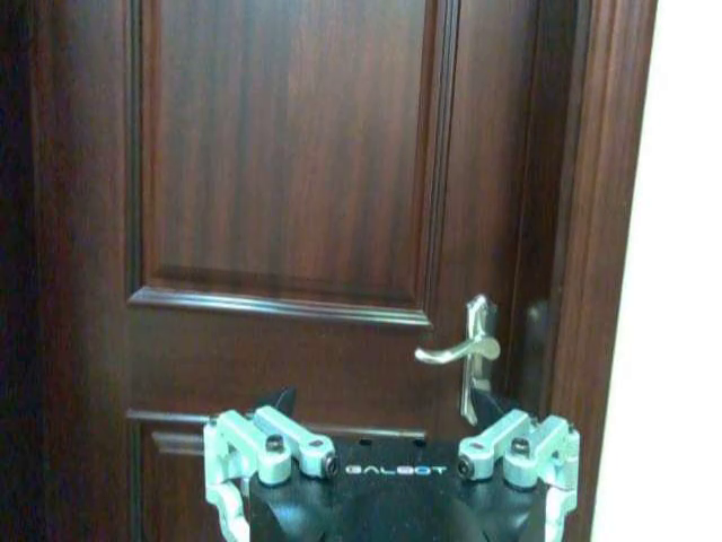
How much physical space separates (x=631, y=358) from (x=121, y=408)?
702 mm

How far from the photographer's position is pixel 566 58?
450 mm

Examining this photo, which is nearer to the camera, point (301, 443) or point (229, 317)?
point (301, 443)

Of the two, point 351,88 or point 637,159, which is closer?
point 637,159

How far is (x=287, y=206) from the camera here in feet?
1.720

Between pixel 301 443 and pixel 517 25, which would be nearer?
pixel 301 443

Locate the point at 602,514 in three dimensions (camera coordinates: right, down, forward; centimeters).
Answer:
(30.8, 23.4, 47.6)

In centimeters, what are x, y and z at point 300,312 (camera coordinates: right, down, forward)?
(-9.8, 4.0, 53.7)

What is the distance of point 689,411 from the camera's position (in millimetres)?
468

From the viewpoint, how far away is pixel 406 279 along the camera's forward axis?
543 millimetres

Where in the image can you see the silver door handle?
(468,353)

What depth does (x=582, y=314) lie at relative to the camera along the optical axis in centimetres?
43.4

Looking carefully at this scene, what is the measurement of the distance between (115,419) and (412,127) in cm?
53.9

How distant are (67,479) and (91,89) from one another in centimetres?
41.8

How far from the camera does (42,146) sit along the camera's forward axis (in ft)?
1.567

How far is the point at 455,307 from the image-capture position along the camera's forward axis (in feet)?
1.788

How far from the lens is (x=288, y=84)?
1.671ft

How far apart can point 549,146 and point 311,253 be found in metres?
0.338
